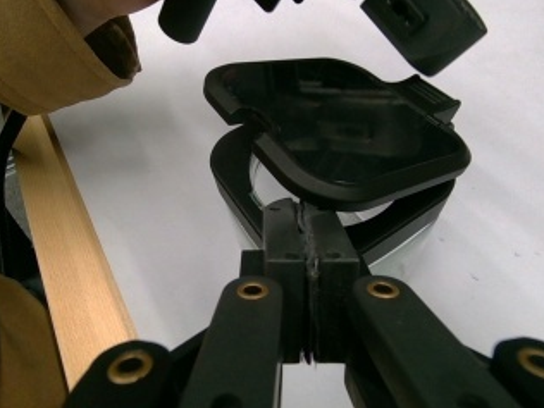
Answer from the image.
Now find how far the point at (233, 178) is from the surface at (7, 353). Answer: 20.5 centimetres.
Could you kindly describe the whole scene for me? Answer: A black gripper with brass-coloured rivets reaches over a white surface towards a clear container with a black lid. Part of a hand and a tan sleeve-like item are at the upper left, with several black parts along the top. A strip of light wood runs along the left side.
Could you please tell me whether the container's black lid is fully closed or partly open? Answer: Partly open
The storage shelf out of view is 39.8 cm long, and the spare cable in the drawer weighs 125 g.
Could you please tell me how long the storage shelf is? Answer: 39.8 cm
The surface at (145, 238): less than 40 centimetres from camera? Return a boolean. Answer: True
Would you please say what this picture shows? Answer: A black gripper is at the edge of a clear container with a black rim and a black lid, on a white surface.
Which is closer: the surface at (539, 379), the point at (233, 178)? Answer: The surface at (539, 379).
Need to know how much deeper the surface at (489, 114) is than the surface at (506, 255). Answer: 5.7 centimetres.
